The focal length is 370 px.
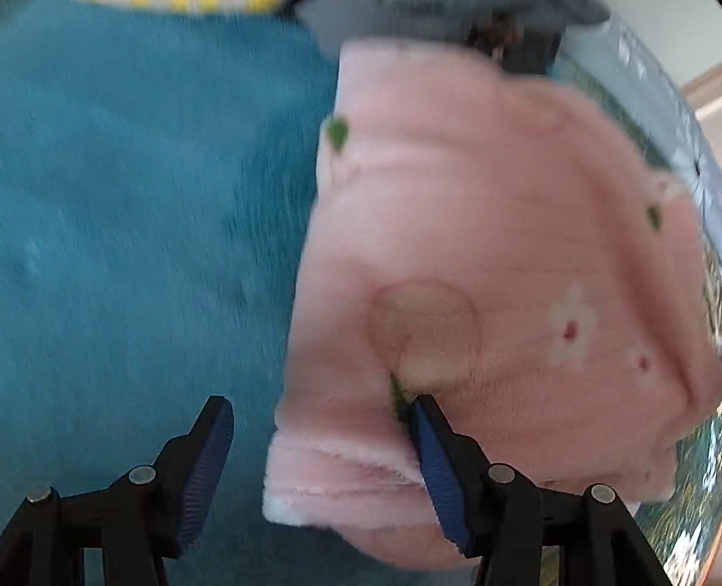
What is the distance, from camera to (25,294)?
0.11 meters

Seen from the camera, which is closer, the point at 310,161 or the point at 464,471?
the point at 464,471

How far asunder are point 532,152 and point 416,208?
7.8cm

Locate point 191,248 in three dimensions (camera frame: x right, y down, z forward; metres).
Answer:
(-0.073, -0.020, 0.146)

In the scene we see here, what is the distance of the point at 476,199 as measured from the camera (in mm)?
140

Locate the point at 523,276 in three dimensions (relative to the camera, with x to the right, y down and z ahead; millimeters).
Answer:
(66, -7, 138)

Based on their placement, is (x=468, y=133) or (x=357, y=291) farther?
(x=468, y=133)

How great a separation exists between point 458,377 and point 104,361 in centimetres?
13.8

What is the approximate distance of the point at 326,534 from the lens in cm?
13.9

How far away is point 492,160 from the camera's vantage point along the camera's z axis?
0.15 m

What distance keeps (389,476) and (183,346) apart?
0.310 ft

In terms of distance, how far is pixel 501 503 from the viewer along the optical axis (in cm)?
6.5

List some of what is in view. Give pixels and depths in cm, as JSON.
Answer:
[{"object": "folded pink fleece garment", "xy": [488, 270], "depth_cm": 13.5}]

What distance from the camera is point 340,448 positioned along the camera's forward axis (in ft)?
0.33

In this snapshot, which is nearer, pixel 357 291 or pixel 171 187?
pixel 357 291

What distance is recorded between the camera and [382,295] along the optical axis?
127 millimetres

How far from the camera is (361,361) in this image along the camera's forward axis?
0.12m

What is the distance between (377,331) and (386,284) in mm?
17
